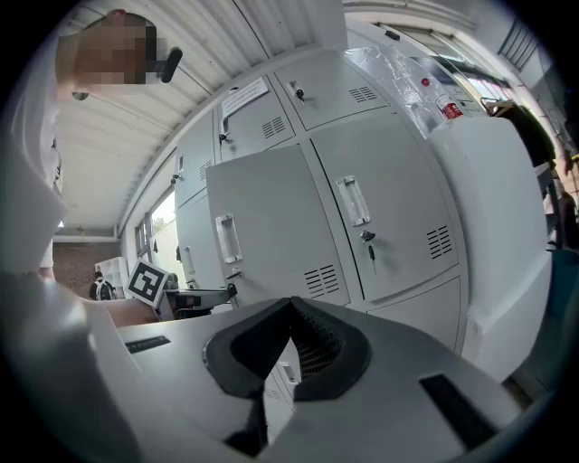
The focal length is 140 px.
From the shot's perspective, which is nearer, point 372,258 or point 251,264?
point 372,258

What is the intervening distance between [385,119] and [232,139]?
0.474 metres

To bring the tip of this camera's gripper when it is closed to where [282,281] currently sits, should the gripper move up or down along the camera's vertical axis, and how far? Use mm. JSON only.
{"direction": "down", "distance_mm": 64}

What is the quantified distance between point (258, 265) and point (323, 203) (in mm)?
202

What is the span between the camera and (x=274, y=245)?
30.4cm

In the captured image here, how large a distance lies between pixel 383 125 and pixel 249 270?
48.4 centimetres

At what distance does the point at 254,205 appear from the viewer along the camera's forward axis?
30.7cm

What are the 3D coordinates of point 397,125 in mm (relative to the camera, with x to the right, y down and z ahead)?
(273, -267, 242)

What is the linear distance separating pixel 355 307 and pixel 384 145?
388mm

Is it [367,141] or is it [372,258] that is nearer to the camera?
[372,258]

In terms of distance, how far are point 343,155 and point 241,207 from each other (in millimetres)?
269

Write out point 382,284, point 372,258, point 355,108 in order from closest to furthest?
point 372,258 → point 382,284 → point 355,108

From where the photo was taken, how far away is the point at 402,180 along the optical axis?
24.3 cm

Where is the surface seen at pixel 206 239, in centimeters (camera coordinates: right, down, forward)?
(-28.1, 3.0, 41.7)

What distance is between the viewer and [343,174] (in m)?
0.285

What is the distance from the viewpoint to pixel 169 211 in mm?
1836

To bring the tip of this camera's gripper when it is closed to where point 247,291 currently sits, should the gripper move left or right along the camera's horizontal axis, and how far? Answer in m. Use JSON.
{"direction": "left", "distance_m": 0.090}

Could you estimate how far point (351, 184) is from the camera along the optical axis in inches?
10.85

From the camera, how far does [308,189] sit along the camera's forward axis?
1.028 ft

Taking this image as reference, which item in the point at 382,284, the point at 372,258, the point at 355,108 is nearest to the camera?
the point at 372,258

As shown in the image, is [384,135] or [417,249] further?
[384,135]

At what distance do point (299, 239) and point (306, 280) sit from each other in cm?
9.6

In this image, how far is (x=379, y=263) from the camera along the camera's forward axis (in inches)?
10.00

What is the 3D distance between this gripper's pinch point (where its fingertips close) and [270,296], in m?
0.213

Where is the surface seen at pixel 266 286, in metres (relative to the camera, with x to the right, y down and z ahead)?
(-0.054, 0.127, 0.293)

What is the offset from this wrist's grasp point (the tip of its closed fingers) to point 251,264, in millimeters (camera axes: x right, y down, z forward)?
(-81, 24, 189)

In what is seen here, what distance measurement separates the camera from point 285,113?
34.2 centimetres
